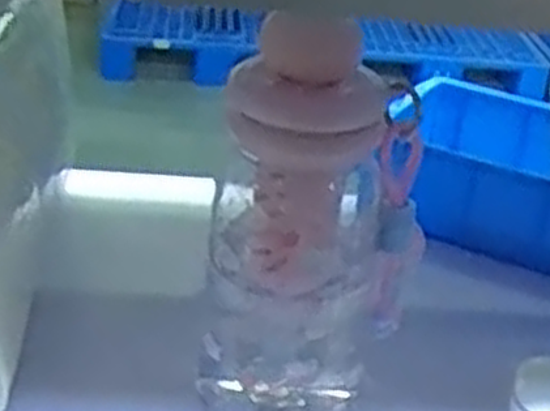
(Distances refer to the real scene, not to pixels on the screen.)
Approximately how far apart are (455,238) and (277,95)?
0.251 metres

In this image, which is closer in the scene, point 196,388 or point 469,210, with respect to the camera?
point 196,388

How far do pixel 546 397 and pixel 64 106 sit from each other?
35.6cm

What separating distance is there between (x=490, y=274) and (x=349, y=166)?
213mm

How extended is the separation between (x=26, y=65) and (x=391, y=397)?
0.285 metres

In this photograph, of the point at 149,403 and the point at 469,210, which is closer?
the point at 149,403

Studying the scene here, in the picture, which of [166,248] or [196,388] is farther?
[166,248]

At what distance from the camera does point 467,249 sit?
2.054ft

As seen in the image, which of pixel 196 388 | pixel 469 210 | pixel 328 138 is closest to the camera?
pixel 328 138

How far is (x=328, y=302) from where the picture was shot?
0.440 metres

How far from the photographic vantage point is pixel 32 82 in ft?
1.981

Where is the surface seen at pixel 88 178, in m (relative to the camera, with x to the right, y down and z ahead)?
(-0.122, -0.018, 0.668)

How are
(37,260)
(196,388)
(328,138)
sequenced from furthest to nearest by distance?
1. (37,260)
2. (196,388)
3. (328,138)

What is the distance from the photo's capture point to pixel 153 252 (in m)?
0.659

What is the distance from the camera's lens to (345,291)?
444 millimetres

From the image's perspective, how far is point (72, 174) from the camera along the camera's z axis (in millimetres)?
658

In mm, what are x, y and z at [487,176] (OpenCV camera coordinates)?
(129, -17, 612)

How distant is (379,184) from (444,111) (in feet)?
1.083

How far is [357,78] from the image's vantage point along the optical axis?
0.420 meters

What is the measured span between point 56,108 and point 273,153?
27.2 centimetres

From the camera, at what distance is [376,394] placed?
0.481 m

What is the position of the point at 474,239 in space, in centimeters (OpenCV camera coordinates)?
(12.4, 2.1, 62.4)

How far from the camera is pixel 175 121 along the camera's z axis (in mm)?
811
